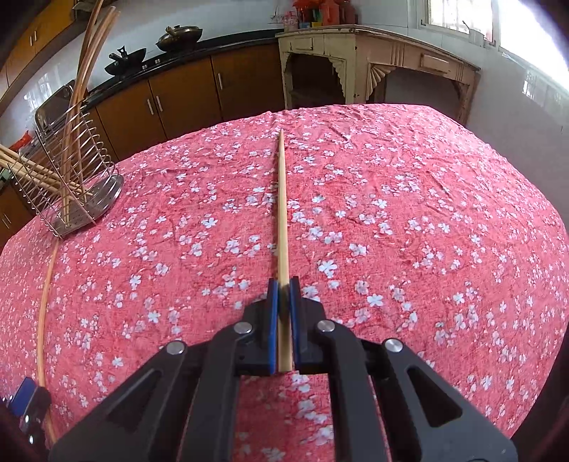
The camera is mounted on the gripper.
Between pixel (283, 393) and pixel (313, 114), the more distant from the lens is pixel (313, 114).
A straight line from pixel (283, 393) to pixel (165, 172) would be 25 centimeters long.
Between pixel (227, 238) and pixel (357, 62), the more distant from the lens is pixel (357, 62).
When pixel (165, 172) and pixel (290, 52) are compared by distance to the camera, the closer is pixel (165, 172).
